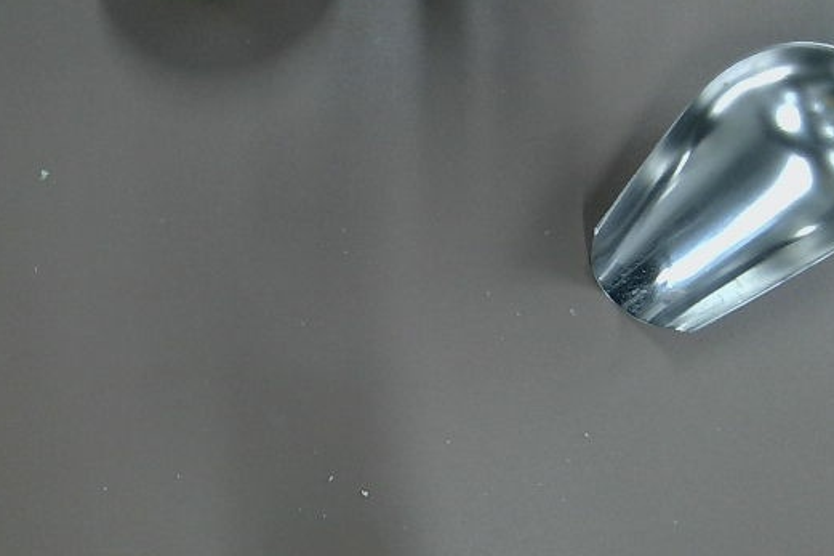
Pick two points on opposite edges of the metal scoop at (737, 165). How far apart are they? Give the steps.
Real size ≈ 9.7 cm
Opposite edges: (695, 98), (803, 271)
Size in pixels = √((803 - 695)² + (271 - 98)²) = 204 px
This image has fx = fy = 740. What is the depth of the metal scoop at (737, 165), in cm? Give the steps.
Distance = focal length · real size / size in pixels = 740 · 9.7 / 204 = 35.2 cm
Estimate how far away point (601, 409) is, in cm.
38.3
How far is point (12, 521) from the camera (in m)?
0.408
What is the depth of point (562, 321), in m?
0.386
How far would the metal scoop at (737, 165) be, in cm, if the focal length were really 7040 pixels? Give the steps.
Distance = focal length · real size / size in pixels = 7040 · 9.7 / 204 = 334.7 cm
